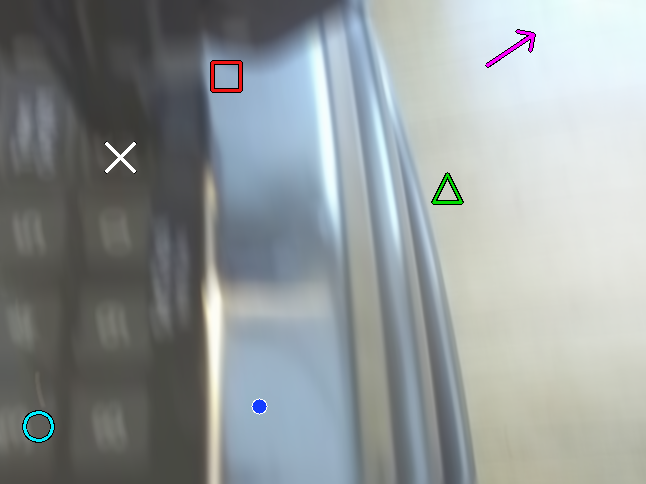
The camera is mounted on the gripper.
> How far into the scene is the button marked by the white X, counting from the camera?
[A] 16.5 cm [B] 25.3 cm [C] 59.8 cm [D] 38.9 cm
A
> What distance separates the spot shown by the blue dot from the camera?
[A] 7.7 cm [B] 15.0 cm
B
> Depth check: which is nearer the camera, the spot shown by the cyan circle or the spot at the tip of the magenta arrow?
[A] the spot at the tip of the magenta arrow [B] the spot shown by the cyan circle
B
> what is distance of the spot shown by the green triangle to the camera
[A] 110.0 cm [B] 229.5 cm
A
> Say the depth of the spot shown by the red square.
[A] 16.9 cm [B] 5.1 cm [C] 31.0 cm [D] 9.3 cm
A
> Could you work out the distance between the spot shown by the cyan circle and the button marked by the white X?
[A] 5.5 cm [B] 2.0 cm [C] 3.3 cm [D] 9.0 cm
A
